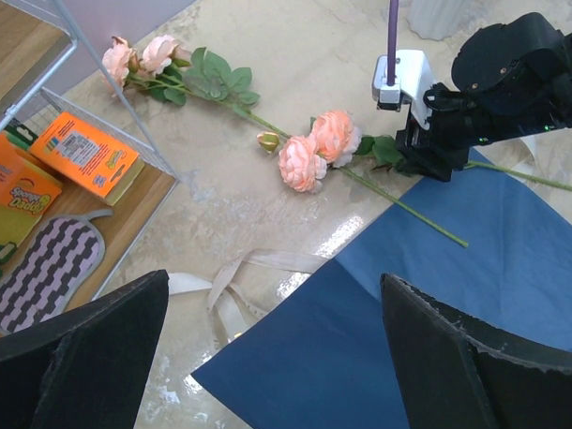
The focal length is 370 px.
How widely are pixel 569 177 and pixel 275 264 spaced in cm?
43.0

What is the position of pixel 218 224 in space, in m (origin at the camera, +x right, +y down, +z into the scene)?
(-0.089, 0.013, 0.490)

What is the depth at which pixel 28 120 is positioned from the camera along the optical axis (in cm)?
53.4

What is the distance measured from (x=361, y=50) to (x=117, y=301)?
583mm

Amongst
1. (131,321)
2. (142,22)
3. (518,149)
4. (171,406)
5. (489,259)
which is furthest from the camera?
(142,22)

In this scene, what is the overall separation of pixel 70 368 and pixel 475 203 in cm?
51.1

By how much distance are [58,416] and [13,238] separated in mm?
477

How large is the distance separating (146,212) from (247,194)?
0.14 m

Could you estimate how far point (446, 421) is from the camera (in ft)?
0.28

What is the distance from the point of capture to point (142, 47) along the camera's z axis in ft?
1.96

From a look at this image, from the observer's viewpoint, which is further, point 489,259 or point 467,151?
point 489,259

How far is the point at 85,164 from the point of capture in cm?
45.7

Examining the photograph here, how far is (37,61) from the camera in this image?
269 mm

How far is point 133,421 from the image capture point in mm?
116

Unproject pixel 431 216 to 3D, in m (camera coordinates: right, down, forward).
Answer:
(0.195, 0.003, 0.484)

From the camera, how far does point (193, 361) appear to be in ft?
1.42

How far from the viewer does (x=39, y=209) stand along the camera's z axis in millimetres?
472

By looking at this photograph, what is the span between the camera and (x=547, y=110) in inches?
12.16

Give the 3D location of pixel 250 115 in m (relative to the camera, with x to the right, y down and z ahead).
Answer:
(-0.051, -0.144, 0.536)

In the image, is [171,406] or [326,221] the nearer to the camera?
[171,406]

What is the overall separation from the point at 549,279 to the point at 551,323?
2.15 inches

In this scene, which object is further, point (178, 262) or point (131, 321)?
point (178, 262)

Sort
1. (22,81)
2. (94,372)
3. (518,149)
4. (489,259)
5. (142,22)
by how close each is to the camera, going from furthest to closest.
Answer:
(142,22), (518,149), (489,259), (22,81), (94,372)
